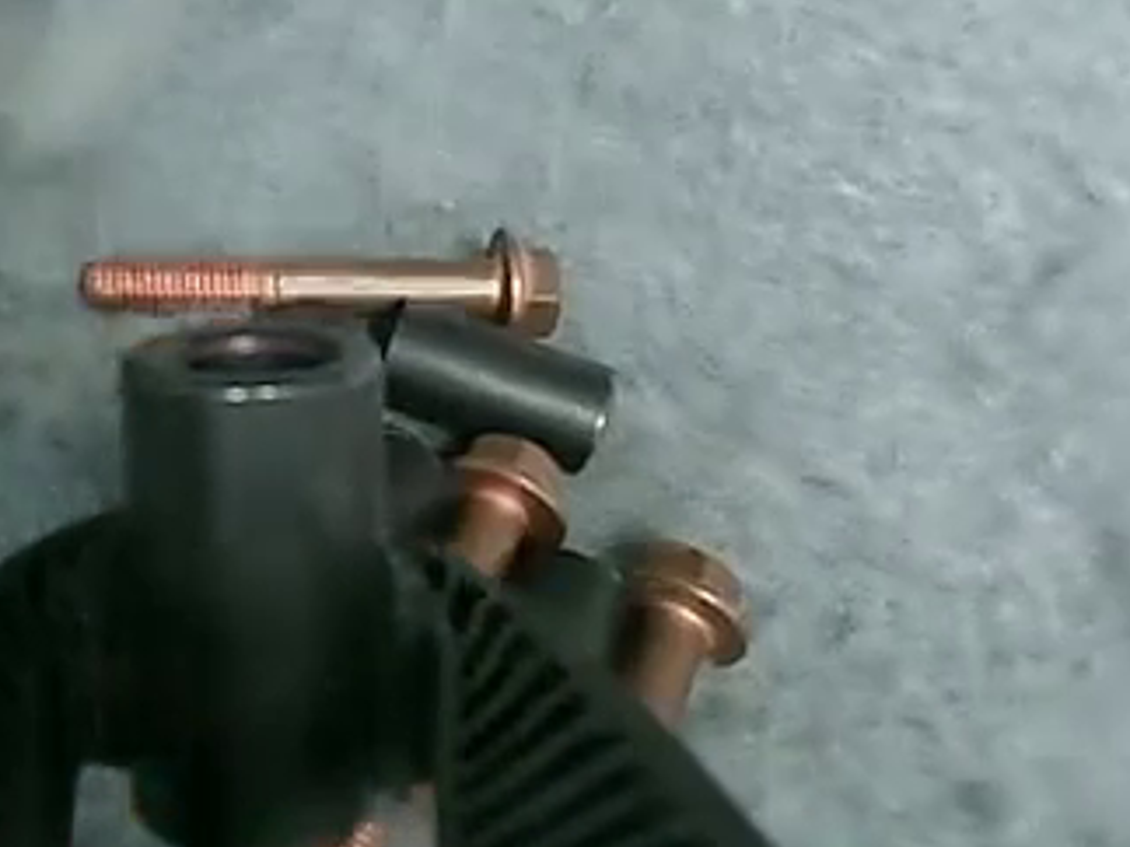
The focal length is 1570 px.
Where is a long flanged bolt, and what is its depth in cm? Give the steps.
Position in the image: (512, 281)
Endpoints: (93, 259), (561, 285)
Size in the image = √((561 - 93)² + (285 - 259)²) = 469 px
Actual size ≈ 7.1 cm
Depth = focal length · actual size / size in the image = 1570 · 7.1 / 469 = 23.8 cm
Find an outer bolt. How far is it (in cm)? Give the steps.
Position in the image: (683, 596)
Endpoints: (681, 719), (687, 544)
Size in the image = √((687 - 681)² + (719 - 544)²) = 175 px
Actual size ≈ 2.4 cm
Depth = focal length · actual size / size in the image = 1570 · 2.4 / 175 = 21.5 cm
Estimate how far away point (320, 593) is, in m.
0.115
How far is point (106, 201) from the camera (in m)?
0.252
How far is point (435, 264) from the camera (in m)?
0.244
